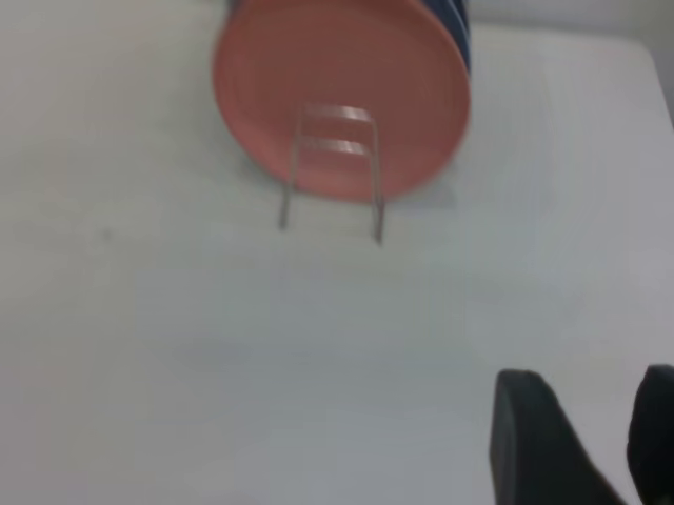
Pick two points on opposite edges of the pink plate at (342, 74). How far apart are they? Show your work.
True span: about 20.0 cm
Opposite edges: (217, 99), (469, 99)
Apparent span = 469 - 217 = 252 px
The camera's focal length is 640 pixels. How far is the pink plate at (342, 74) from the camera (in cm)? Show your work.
Depth = focal length * true span / apparent span = 640 * 20.0 / 252 = 50.8 cm
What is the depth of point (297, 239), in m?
0.553
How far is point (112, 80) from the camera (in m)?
0.656
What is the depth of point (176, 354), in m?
0.489
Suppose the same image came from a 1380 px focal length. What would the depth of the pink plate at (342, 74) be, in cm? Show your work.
Depth = focal length * true span / apparent span = 1380 * 20.0 / 252 = 109.5 cm
